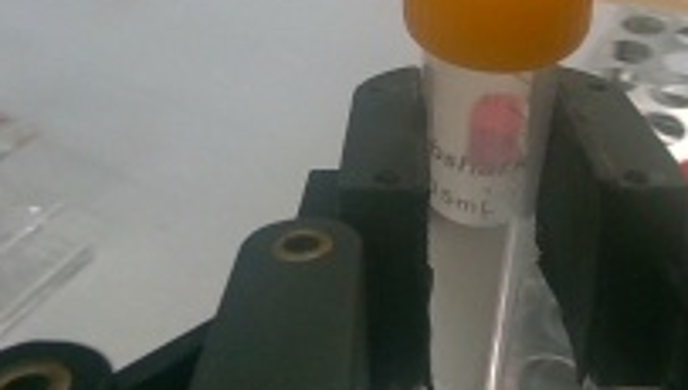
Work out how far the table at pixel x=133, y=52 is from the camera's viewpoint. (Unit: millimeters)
That's 452mm.
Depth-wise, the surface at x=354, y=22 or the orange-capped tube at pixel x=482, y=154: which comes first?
It looks like the orange-capped tube at pixel x=482, y=154 is nearer.
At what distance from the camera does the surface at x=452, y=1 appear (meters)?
About 0.067m.
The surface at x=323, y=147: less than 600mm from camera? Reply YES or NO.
YES.
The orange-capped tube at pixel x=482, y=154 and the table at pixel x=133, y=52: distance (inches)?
That's roughly 15.9in.
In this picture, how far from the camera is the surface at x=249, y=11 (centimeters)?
47.8cm.
